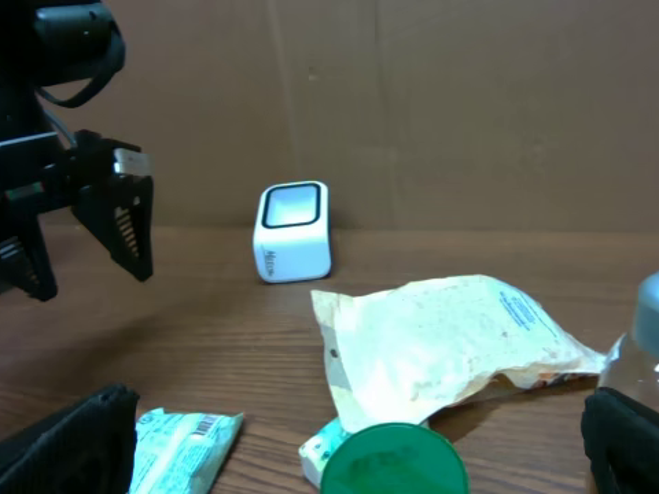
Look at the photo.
Q1. longest dimension the packet at pixel (422, 340)
Report lengths in mm.
A1. around 190 millimetres

Q2. Distance of the packet at pixel (422, 340) from the lens, in mm?
A2. around 335 millimetres

